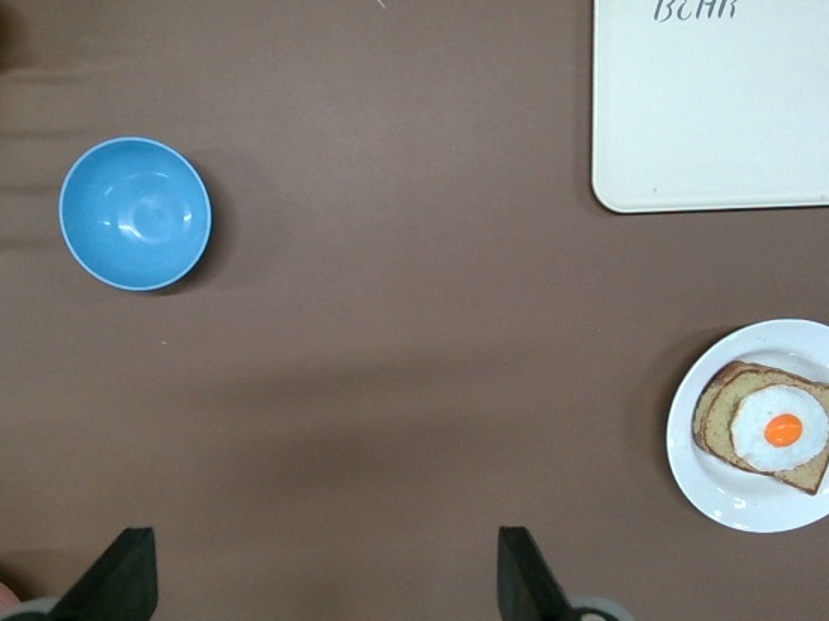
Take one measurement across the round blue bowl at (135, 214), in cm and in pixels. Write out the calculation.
Actual size ≈ 13.6 cm
Edges: (135, 138), (135, 291)
Size in pixels = 291 − 138 = 153 px
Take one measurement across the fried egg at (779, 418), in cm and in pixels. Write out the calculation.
Actual size ≈ 8.1 cm
Edges: (779, 385), (779, 469)
Size in pixels = 469 − 385 = 84 px
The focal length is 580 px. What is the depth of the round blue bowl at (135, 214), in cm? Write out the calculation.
Depth = focal length × actual size ÷ size in pixels = 580 × 13.6 ÷ 153 = 51.6 cm
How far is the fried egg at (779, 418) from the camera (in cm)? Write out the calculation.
Depth = focal length × actual size ÷ size in pixels = 580 × 8.1 ÷ 84 = 55.9 cm
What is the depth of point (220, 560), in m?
0.61
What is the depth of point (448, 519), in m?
0.61
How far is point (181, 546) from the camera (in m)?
0.61
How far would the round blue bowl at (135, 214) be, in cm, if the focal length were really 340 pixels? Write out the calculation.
Depth = focal length × actual size ÷ size in pixels = 340 × 13.6 ÷ 153 = 30.2 cm
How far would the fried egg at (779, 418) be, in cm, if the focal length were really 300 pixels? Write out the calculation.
Depth = focal length × actual size ÷ size in pixels = 300 × 8.1 ÷ 84 = 28.9 cm
